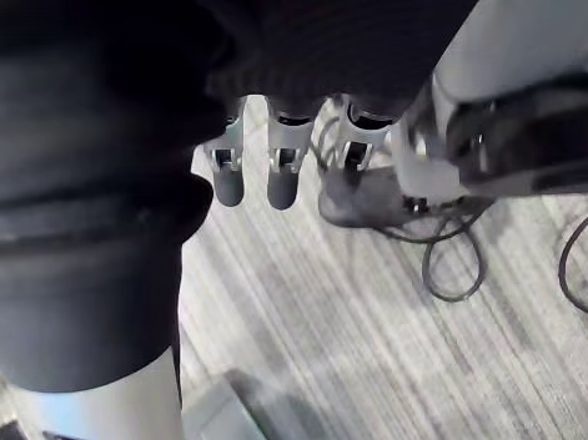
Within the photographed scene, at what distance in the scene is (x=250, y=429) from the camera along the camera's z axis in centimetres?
51.7

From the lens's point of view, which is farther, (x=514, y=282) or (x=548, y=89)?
(x=514, y=282)

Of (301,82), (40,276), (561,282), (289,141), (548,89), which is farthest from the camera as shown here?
(561,282)

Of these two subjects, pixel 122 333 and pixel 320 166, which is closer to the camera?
pixel 122 333

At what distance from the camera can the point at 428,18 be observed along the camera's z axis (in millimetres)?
63

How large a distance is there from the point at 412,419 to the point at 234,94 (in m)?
0.556

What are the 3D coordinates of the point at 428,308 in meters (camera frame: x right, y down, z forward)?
(0.172, 0.114, 0.486)

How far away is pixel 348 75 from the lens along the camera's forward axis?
7.4 centimetres

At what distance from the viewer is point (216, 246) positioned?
0.581 m

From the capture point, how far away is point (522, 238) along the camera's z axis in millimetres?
444

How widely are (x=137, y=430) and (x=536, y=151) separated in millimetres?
110

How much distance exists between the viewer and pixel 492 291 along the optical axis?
46.0 cm

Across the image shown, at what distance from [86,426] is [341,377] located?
0.524 m

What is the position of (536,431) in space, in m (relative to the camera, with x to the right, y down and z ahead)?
(0.296, 0.261, 0.461)

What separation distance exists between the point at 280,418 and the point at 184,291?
25.3 cm

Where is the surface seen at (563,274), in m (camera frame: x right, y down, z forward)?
(0.303, 0.063, 0.435)

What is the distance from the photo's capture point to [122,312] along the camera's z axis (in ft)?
0.178

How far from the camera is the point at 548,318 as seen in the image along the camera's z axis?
444 mm

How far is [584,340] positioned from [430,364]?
0.172 meters

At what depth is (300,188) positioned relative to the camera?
0.524 meters

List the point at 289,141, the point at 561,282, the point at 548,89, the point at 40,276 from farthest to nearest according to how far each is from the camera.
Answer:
the point at 561,282 → the point at 289,141 → the point at 548,89 → the point at 40,276

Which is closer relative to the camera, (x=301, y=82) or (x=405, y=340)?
(x=301, y=82)

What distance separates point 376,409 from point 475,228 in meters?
0.282
